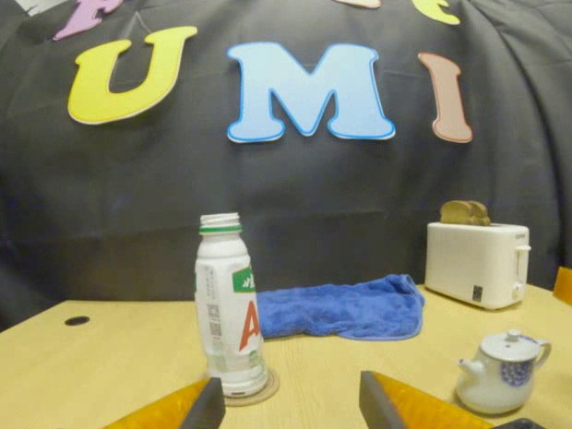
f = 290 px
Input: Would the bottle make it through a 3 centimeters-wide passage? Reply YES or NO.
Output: NO
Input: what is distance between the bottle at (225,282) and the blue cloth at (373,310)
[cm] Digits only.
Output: 29.9
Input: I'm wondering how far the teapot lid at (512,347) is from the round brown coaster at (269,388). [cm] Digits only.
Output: 24.7
